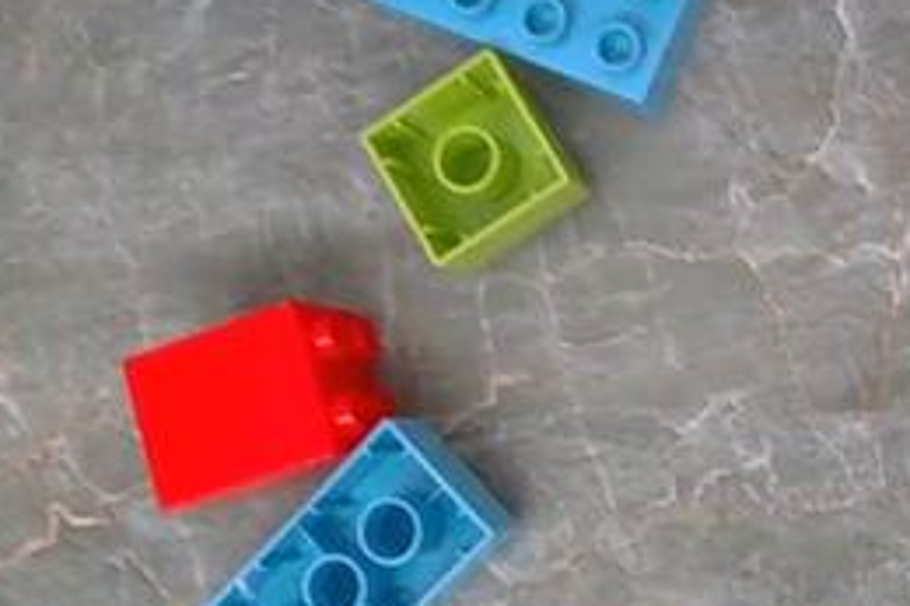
For a loop over y counting up from 0 in top-left-origin pixel coordinates, which is reached first, the red lego @ (264, 397) or the green lego @ (474, 169)? -> the green lego
Which side edge of the frame is the red lego @ (264, 397) closest to: right or left? -> left
Mirror the photo across its vertical centre line. From the red lego @ (264, 397), which way is the green lego @ (474, 169) now, left or right? -> left
